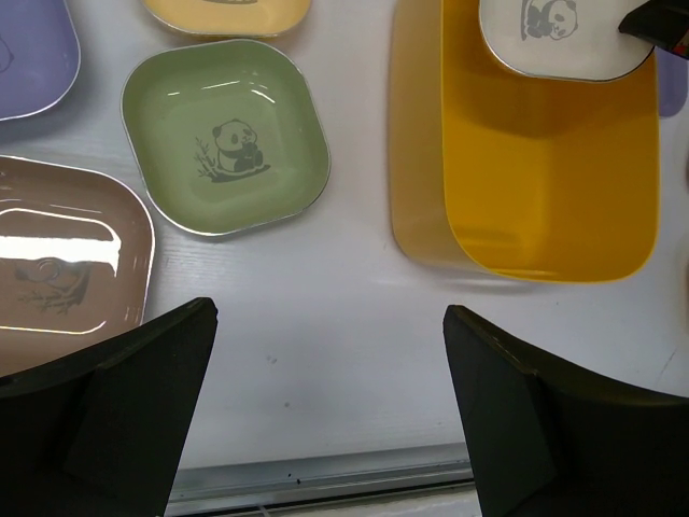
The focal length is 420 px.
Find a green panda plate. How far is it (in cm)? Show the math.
Location: (221, 117)
Edges: (196, 45), (256, 226)
Apparent size = √((256 - 196)² + (226 - 45)²) = 191 px
Real size ≈ 14.4 cm
Depth = focal length × real size / apparent size = 420 × 14.4 / 191 = 31.7 cm
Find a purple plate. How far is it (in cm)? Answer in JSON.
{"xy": [39, 43], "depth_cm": 30.3}
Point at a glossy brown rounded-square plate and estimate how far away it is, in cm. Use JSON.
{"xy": [78, 241], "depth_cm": 30.9}
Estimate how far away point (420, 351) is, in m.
0.396
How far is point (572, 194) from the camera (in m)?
0.422
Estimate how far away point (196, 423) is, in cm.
32.8
